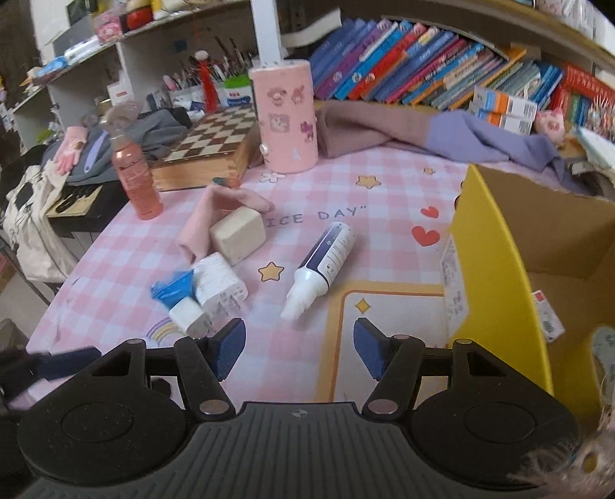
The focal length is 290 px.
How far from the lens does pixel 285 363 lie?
21.8 centimetres

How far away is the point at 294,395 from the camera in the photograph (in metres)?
0.198

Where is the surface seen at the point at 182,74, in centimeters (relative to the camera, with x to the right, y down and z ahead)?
(-32.1, -50.5, 63.4)

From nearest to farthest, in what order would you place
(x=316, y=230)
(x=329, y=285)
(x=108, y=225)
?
(x=329, y=285) → (x=316, y=230) → (x=108, y=225)

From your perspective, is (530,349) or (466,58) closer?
(530,349)

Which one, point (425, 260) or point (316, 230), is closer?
point (425, 260)

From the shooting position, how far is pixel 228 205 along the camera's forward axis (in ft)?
0.952

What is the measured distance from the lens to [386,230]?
313 mm

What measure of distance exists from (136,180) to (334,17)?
441 millimetres

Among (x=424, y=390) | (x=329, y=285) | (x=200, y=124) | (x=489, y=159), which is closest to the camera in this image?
(x=424, y=390)

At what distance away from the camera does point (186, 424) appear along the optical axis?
0.048 meters

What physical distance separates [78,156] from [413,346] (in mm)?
728

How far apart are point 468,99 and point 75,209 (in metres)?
0.810

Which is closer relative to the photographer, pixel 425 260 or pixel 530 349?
pixel 530 349

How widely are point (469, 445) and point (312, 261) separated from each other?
0.693 feet

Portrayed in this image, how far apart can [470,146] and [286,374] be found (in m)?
0.463

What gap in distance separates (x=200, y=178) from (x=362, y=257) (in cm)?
26.6

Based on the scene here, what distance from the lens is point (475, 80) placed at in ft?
1.404

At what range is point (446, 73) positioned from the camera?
44.1cm

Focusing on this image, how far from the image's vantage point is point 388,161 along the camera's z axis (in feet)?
1.388

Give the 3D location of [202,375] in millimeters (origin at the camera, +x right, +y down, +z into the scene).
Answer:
(-26, 32, 69)

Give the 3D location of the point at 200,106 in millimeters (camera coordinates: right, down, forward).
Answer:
(-254, -390, 644)

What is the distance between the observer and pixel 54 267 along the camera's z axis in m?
0.497
